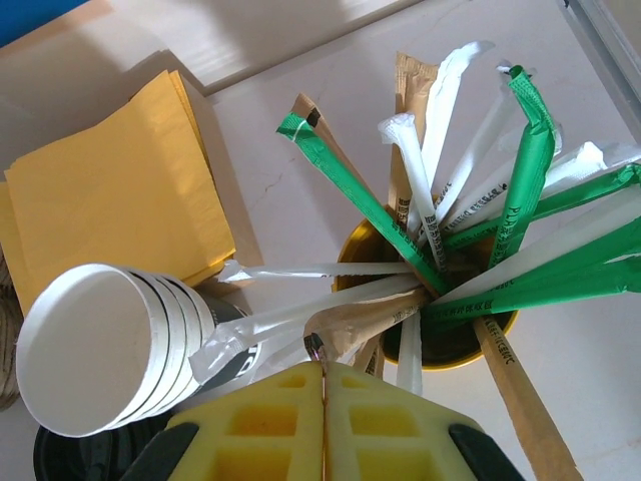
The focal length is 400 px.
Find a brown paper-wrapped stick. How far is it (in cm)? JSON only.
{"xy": [548, 455], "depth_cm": 10.5}
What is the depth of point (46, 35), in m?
0.343
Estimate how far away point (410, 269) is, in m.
0.240
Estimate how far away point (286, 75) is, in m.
0.406
